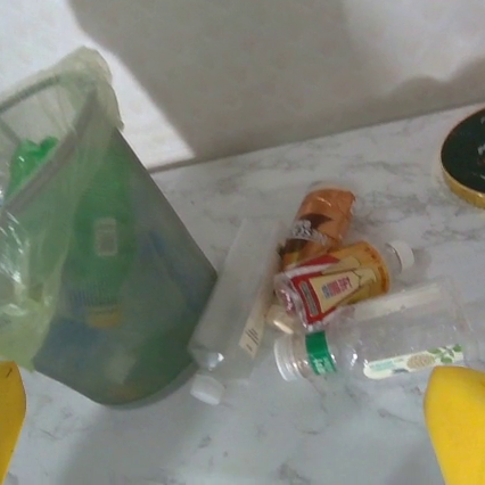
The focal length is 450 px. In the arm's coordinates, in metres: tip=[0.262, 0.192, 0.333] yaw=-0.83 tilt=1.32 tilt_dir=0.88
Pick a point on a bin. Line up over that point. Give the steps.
Bin: at (148, 281)
Spot straight below the gripper: below the picture
Error right in the picture ≈ -0.172 m
Error up in the picture ≈ 0.225 m
Picture right, in the arm's axes = (cos(yaw), sin(yaw)) = (cos(-0.83), sin(-0.83)) = (0.675, -0.738)
Picture up, in the arm's axes = (-sin(yaw), cos(yaw)) = (0.738, 0.675)
Move = error right × picture right + error up × picture up = -0.172 × (0.675, -0.738) + 0.225 × (0.738, 0.675) = (0.050, 0.279) m
Goal = tip + move = (0.262, 0.192) + (0.050, 0.279) = (0.312, 0.471) m
Distance to move = √(0.050² + 0.279²) = 0.283 m
Lined up before moving (within 0.02 m)? 0.283 ≥ 0.02, so no
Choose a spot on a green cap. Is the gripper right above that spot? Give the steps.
Green cap: at (319, 353)
Spot straight below the gripper: below the picture
Error right in the picture ≈ -0.048 m
Error up in the picture ≈ 0.165 m
Picture right, in the arm's axes = (cos(yaw), sin(yaw)) = (cos(-0.83), sin(-0.83)) = (0.675, -0.738)
Picture up, in the arm's axes = (-sin(yaw), cos(yaw)) = (0.738, 0.675)
Move = error right × picture right + error up × picture up = -0.048 × (0.675, -0.738) + 0.165 × (0.738, 0.675) = (0.089, 0.147) m
Goal = tip + move = (0.262, 0.192) + (0.089, 0.147) = (0.351, 0.339) m
Distance to move = √(0.089² + 0.147²) = 0.172 m
Lined up (within 0.02 m)? 0.172 ≥ 0.02, so no
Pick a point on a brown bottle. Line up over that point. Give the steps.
Brown bottle: at (319, 224)
Spot straight below the gripper: below the picture
Error right in the picture ≈ -0.021 m
Error up in the picture ≈ 0.300 m
Picture right, in the arm's axes = (cos(yaw), sin(yaw)) = (cos(-0.83), sin(-0.83)) = (0.675, -0.738)
Picture up, in the arm's axes = (-sin(yaw), cos(yaw)) = (0.738, 0.675)
Move = error right × picture right + error up × picture up = -0.021 × (0.675, -0.738) + 0.300 × (0.738, 0.675) = (0.207, 0.218) m
Goal = tip + move = (0.262, 0.192) + (0.207, 0.218) = (0.469, 0.410) m
Distance to move = √(0.207² + 0.218²) = 0.301 m
Lined up before moving (within 0.02 m)? 0.301 ≥ 0.02, so no
